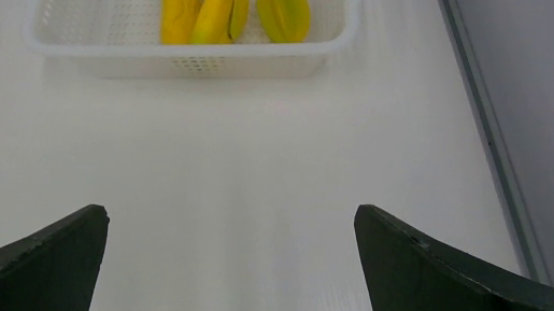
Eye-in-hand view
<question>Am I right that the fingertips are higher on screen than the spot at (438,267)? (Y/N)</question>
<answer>Y</answer>
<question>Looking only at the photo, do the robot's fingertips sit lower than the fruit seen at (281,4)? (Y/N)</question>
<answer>Y</answer>
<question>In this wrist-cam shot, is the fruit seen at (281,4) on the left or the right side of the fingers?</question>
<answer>right</answer>
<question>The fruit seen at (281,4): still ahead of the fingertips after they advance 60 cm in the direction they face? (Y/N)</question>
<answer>N</answer>
